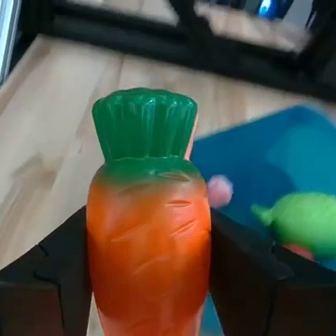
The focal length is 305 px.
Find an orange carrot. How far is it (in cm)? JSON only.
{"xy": [146, 224], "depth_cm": 7.8}
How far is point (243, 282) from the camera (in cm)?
7.3
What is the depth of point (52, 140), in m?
0.290
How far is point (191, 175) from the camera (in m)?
0.087
